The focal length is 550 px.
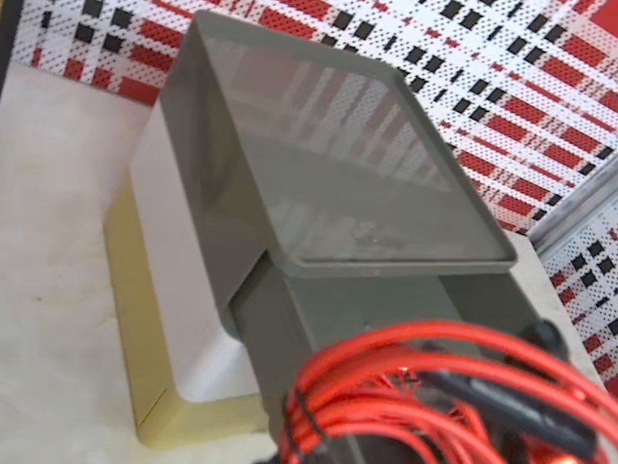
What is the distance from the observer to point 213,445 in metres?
0.428

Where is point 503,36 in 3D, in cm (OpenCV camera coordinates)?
(23.7, -22.7, 66.5)

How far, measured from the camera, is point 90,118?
0.555m

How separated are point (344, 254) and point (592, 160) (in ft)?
2.299

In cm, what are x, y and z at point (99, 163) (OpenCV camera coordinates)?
(-20.6, -6.4, 52.5)

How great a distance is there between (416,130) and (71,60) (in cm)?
39.9

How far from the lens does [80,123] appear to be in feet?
1.779

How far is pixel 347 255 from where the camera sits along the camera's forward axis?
297 mm

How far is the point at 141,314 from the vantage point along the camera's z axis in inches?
16.08

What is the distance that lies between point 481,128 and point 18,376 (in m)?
0.641

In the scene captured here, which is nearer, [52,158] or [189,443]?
[189,443]

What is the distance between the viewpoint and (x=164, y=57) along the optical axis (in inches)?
24.15

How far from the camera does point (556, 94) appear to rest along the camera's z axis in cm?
74.8

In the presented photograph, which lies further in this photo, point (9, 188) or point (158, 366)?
point (9, 188)

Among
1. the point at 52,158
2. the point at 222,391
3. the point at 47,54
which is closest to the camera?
the point at 222,391

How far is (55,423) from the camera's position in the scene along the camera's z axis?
1.233ft

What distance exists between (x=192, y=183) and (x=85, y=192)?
199 millimetres
